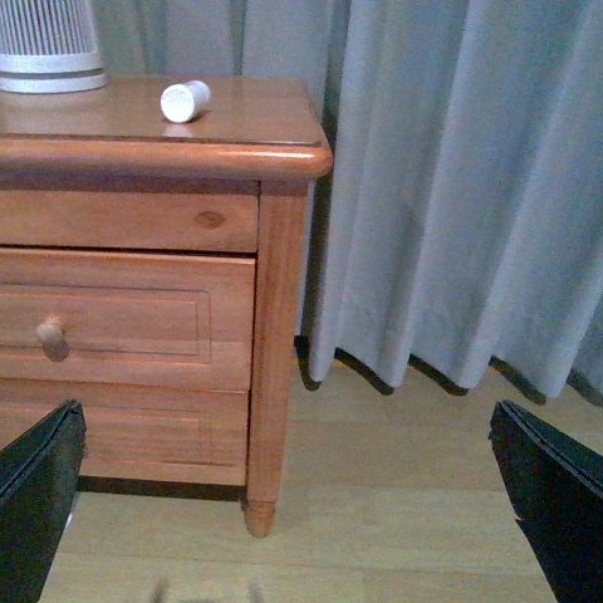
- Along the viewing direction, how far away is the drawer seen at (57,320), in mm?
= 475
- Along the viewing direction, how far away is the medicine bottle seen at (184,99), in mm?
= 417
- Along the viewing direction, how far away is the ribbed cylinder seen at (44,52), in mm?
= 553
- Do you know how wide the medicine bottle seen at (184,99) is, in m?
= 0.029
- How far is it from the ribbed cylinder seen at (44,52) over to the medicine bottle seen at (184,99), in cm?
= 24.5
